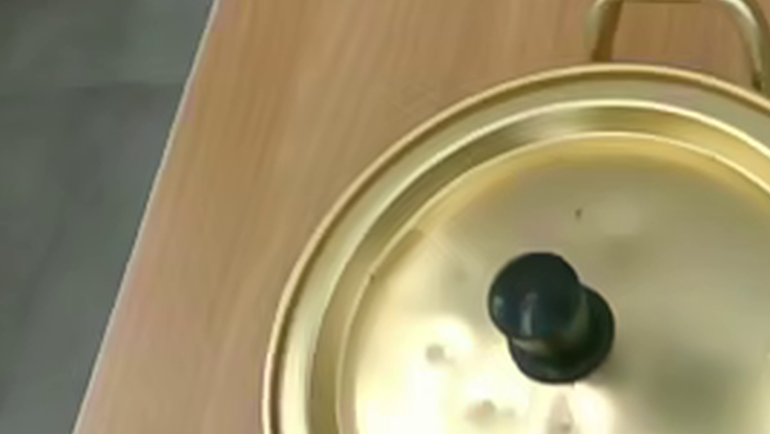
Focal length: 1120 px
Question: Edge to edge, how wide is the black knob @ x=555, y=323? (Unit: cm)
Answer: 2.3 cm

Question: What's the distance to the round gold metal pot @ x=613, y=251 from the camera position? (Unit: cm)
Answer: 28.8 cm

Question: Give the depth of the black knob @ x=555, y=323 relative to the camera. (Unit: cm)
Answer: 25.2 cm

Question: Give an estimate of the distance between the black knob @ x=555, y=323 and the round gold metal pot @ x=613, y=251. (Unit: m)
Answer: 0.043 m

